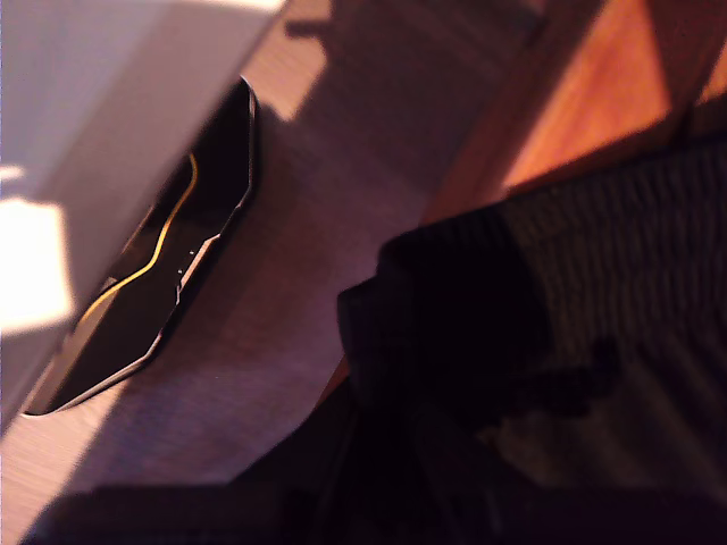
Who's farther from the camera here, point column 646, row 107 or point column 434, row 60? point column 434, row 60
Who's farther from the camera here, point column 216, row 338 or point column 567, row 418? point column 216, row 338
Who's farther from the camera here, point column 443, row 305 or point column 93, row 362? point column 93, row 362
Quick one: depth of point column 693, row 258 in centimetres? 16.3 centimeters
